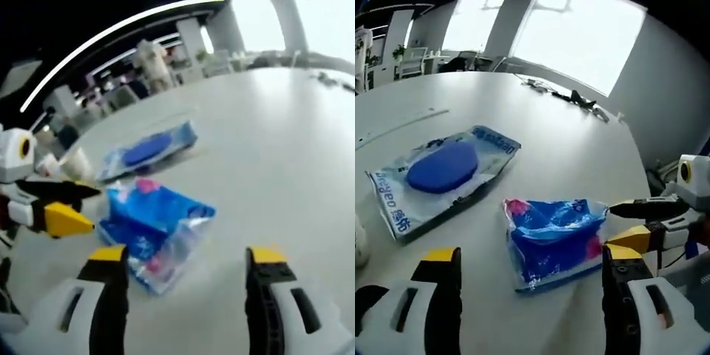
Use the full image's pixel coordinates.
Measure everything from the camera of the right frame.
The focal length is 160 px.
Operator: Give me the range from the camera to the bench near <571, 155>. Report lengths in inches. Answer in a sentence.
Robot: From the viewpoint of this photo, the bench near <571, 155> is 14 inches away.
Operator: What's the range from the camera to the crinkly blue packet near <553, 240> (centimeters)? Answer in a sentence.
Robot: The crinkly blue packet near <553, 240> is at a depth of 15 centimeters.
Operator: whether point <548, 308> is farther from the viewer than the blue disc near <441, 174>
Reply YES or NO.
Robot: NO
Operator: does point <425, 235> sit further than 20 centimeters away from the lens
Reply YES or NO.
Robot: NO
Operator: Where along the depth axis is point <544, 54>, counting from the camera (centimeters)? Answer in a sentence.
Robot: In this image, the depth of point <544, 54> is roughly 184 centimeters.
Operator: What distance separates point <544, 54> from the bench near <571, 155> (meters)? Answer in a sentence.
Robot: The distance separating point <544, 54> and the bench near <571, 155> is roughly 2.37 meters.
